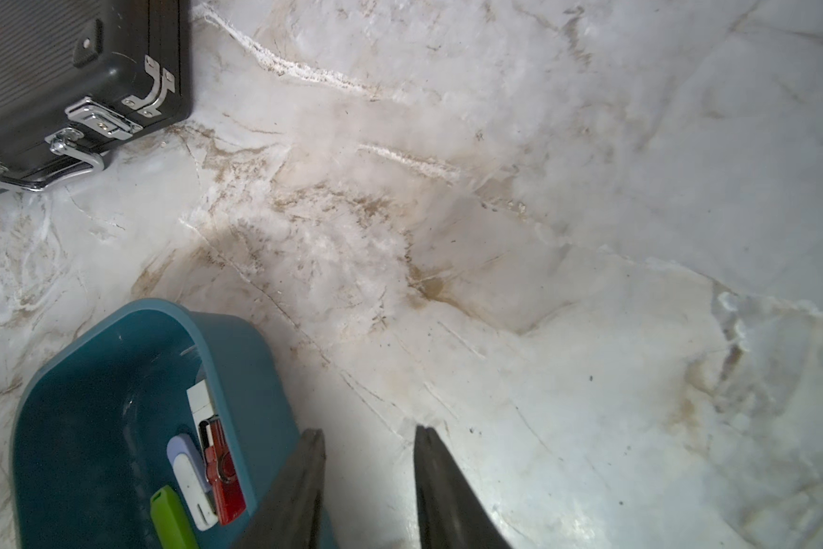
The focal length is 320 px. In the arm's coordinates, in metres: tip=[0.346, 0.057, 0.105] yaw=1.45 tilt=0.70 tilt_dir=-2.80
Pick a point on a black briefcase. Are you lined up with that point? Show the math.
Black briefcase: at (21, 80)
Going straight down, the gripper lands at: (429, 384)
Offset right in the image ≈ -0.284 m
Offset up in the image ≈ 0.193 m
Image right, in the arm's axes = (cos(yaw), sin(yaw)) = (cos(1.45), sin(1.45)) = (0.121, 0.993)
Image up, in the arm's axes = (-sin(yaw), cos(yaw)) = (-0.993, 0.121)
Move = offset right · image right + offset up · image up = -0.284 · (0.121, 0.993) + 0.193 · (-0.993, 0.121) = (-0.226, -0.259) m
Target = tip + move = (0.346, 0.057) + (-0.226, -0.259) = (0.120, -0.202) m
Distance to move = √((-0.226)² + (-0.259)²) = 0.344 m
Lined up (within 0.02 m)? 0.344 ≥ 0.02, so no
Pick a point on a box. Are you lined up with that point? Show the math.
Box: at (237, 354)
Going straight down, the gripper lands at: (429, 384)
Offset right in the image ≈ -0.095 m
Offset up in the image ≈ 0.015 m
Image right, in the arm's axes = (cos(yaw), sin(yaw)) = (cos(1.45), sin(1.45)) = (0.121, 0.993)
Image up, in the arm's axes = (-sin(yaw), cos(yaw)) = (-0.993, 0.121)
Move = offset right · image right + offset up · image up = -0.095 · (0.121, 0.993) + 0.015 · (-0.993, 0.121) = (-0.026, -0.093) m
Target = tip + move = (0.346, 0.057) + (-0.026, -0.093) = (0.320, -0.036) m
Distance to move = √((-0.026)² + (-0.093)²) = 0.097 m
Lined up (within 0.02 m)? 0.097 ≥ 0.02, so no
